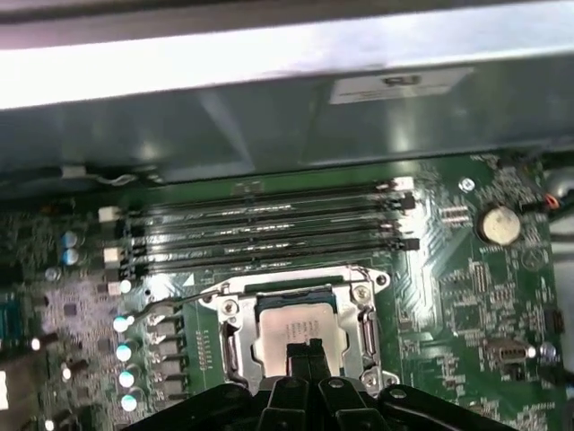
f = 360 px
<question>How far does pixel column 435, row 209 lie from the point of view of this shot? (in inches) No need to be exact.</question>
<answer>about 8 in</answer>
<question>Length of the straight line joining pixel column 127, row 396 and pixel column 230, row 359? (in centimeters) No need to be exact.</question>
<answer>about 6 cm</answer>
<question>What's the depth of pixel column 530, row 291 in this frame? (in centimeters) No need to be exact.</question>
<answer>about 19 cm</answer>
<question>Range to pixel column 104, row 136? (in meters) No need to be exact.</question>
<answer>about 0.11 m</answer>
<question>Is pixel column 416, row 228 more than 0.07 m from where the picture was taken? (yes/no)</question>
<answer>yes</answer>
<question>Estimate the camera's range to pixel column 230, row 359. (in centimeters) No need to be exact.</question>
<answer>about 19 cm</answer>
